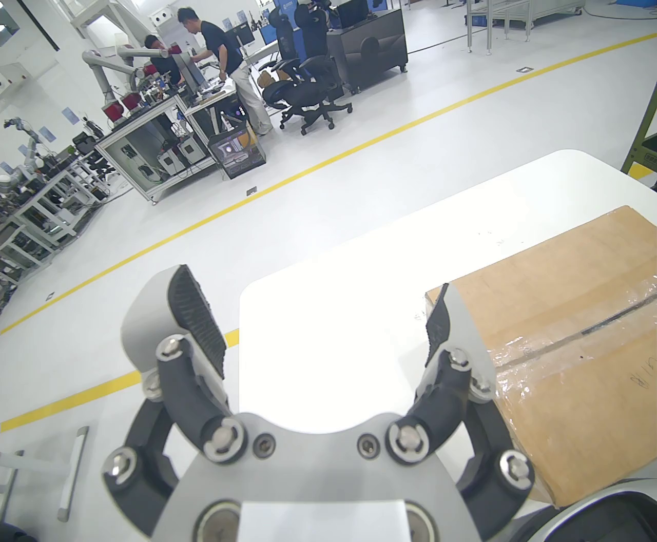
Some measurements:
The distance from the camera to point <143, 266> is 7 ft.
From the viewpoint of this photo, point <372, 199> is 5 ft away.
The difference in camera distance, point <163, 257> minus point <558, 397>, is 6 ft.
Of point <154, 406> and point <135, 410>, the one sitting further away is point <135, 410>.
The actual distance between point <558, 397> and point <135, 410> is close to 6 ft.
